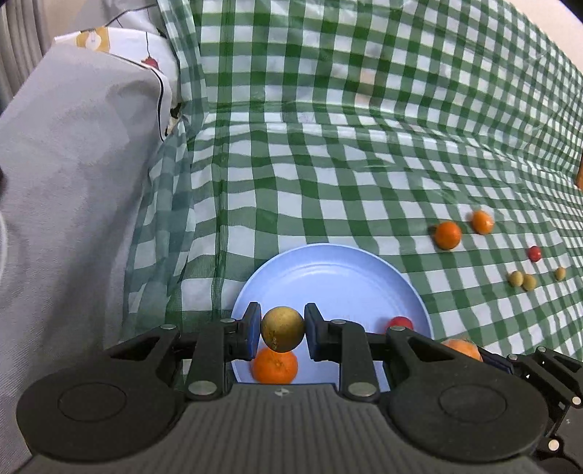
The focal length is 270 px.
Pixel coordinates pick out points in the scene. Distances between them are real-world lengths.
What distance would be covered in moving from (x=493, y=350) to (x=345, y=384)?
32.1cm

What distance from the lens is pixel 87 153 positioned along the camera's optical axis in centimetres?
19.0

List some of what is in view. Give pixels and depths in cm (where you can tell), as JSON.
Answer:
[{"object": "grey cushion", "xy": [73, 164], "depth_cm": 17.3}, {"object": "blue plate", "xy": [338, 276], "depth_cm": 27.5}, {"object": "red cherry tomato", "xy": [399, 322]}, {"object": "green checked cloth", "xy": [328, 164], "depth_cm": 38.5}, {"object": "brownish-yellow round fruit", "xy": [282, 329], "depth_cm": 12.4}]

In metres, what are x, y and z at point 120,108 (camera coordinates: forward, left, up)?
(0.235, 0.182, 0.151)

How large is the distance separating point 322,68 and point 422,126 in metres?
0.25

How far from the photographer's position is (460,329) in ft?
0.85

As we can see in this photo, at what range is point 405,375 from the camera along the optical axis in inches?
2.62

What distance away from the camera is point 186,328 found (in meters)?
0.21

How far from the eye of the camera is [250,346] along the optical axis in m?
0.10

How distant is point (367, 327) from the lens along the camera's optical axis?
0.816 feet

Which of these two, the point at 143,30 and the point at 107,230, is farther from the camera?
the point at 143,30

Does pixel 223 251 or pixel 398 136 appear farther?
pixel 398 136

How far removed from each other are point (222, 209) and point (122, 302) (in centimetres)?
15.0

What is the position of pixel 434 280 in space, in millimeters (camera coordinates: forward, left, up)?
(297, -186, -46)

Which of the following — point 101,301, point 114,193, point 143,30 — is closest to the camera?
point 101,301

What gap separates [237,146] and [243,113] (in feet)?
0.36

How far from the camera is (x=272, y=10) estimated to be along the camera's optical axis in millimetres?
332

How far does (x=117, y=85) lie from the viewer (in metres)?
0.23
